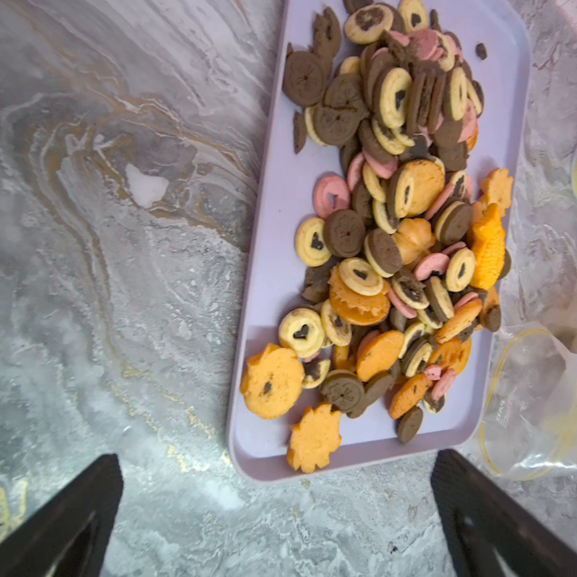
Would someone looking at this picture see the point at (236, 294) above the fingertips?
Yes.

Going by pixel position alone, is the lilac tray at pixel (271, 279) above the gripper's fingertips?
Yes.

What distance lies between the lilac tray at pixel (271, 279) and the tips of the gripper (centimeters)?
12.3 centimeters in a straight line.

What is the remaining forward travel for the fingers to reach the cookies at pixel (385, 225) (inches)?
It's 6.3 inches.

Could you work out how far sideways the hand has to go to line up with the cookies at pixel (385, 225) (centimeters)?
7.5 centimeters to the right, roughly.

